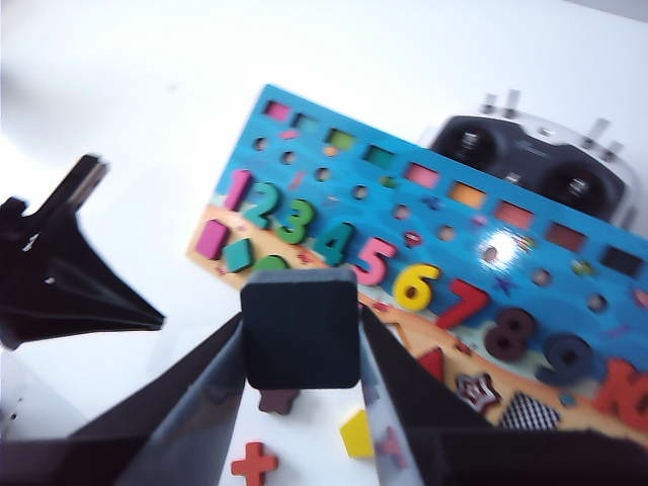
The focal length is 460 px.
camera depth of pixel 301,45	39.5 cm
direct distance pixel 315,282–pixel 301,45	33.6 cm
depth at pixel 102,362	36.2 cm
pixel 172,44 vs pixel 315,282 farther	pixel 172,44
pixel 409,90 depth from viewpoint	35.5 cm
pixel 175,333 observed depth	35.4 cm
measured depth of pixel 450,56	35.5 cm
